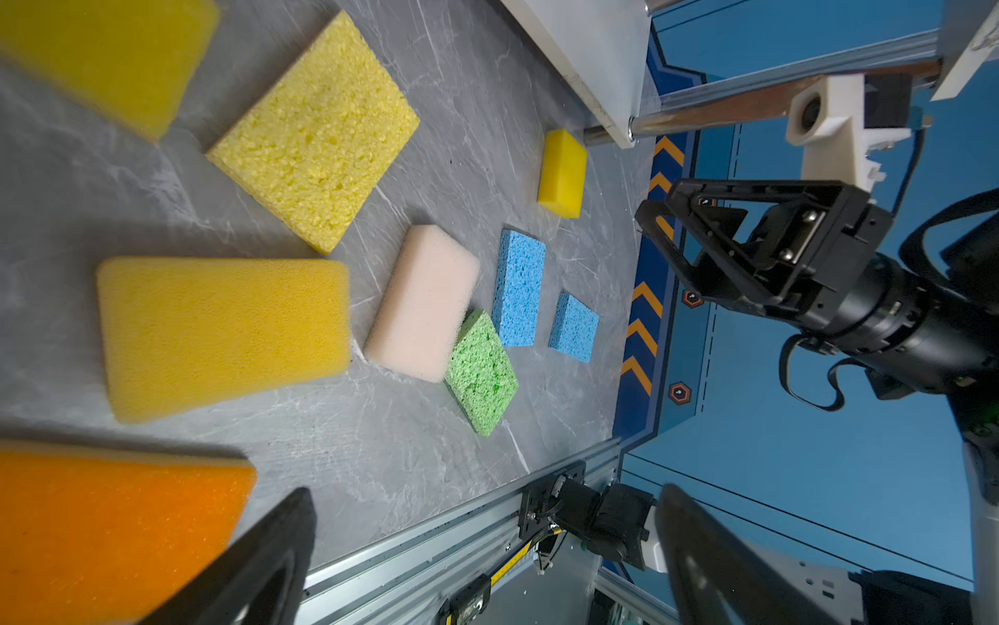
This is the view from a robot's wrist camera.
Q: depth check: moving the yellow smooth sponge at x=213, y=328 to the blue sponge at x=522, y=250, does it go closer to the camera or farther from it?
A: farther
Q: With respect to the camera, is the green sponge at x=480, y=378 moved farther or closer when it's brought to the yellow smooth sponge at x=213, y=328?
A: closer
Q: Given that the yellow smooth sponge at x=213, y=328 won't move, must the green sponge at x=480, y=378 go left or right to reach it?
A: left
Q: In the wrist camera image, which vertical direction is the blue sponge at x=522, y=250 from the green sponge at x=480, y=378? Reply with down or up.
A: up
Q: Is the smooth pale sponge at x=435, y=274 wider than what fits between fingers that open to 200 millimeters?
A: no
Q: Is the yellow smooth sponge at x=213, y=328 narrower than 170 millimeters or not?
A: yes
